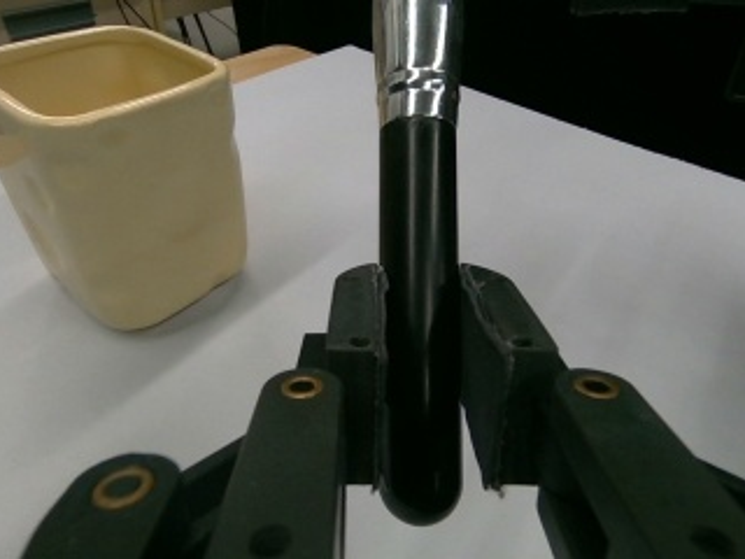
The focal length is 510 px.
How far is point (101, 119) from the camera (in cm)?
16.8
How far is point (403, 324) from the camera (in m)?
0.088
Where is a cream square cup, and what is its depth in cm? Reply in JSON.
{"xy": [150, 143], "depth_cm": 18.5}
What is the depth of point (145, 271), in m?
0.215
